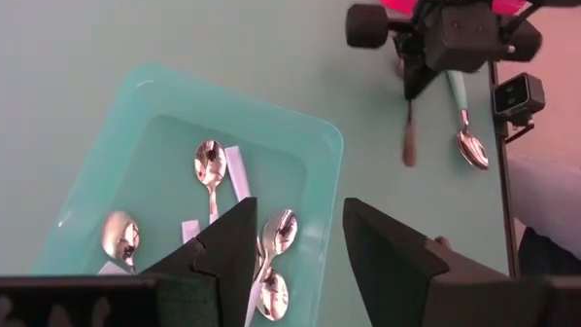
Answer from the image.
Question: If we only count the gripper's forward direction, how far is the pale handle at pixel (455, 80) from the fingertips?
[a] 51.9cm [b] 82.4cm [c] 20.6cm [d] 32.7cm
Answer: d

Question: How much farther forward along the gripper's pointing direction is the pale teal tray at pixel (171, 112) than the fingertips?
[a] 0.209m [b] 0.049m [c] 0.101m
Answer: a

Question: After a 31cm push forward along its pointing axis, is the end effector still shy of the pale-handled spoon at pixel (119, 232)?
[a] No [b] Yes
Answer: a

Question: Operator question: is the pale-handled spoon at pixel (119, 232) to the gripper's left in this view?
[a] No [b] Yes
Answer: b

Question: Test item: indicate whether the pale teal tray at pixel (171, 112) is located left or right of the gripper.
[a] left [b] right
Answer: a

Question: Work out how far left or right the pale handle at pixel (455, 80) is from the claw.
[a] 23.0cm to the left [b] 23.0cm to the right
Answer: b

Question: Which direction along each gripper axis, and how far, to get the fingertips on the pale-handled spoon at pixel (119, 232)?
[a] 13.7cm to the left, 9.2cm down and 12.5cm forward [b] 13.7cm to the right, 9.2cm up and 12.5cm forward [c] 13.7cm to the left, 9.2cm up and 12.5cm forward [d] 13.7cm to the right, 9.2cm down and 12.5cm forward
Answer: a

